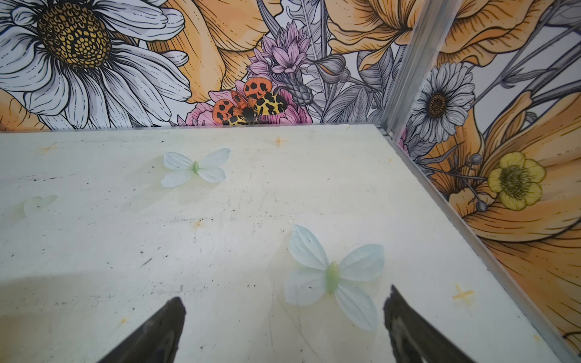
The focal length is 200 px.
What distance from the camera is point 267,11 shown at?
319mm

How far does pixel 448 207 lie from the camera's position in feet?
1.11

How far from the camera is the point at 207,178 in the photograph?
0.30 metres

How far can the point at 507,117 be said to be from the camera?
0.25m

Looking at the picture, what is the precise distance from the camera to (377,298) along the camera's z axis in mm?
190

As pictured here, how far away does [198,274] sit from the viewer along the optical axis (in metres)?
0.20

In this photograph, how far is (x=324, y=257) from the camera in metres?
0.22

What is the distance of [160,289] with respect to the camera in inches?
7.51

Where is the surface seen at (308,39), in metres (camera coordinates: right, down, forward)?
(0.041, -0.244, 0.349)

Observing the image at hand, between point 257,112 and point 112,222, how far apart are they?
0.30 m

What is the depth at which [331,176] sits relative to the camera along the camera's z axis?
0.31 m

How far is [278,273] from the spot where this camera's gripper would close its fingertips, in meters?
0.11

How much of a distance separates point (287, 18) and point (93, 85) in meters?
0.36

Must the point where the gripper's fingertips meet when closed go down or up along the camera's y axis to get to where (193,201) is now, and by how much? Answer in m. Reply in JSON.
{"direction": "up", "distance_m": 0.036}

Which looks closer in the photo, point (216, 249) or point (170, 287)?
point (170, 287)

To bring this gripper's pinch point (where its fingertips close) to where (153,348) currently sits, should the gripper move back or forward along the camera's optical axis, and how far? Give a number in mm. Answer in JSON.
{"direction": "back", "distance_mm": 24}

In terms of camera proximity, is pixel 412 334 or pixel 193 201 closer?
pixel 412 334

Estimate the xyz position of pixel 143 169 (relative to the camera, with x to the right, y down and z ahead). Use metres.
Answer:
(-0.213, -0.030, 0.305)

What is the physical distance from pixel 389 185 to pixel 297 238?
162mm

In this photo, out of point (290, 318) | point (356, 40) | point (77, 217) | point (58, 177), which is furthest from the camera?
point (356, 40)

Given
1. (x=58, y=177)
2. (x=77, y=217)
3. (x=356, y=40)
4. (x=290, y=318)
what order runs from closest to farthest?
(x=290, y=318) < (x=77, y=217) < (x=58, y=177) < (x=356, y=40)

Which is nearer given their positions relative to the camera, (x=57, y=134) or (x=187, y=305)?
(x=187, y=305)

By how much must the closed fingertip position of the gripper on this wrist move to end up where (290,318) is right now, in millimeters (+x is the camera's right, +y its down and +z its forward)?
(6, 54, 83)

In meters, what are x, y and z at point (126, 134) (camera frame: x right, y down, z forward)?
(-0.289, -0.095, 0.367)

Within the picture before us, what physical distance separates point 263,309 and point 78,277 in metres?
0.18

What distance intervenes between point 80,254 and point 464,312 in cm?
38.2

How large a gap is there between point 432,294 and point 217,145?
1.146 ft
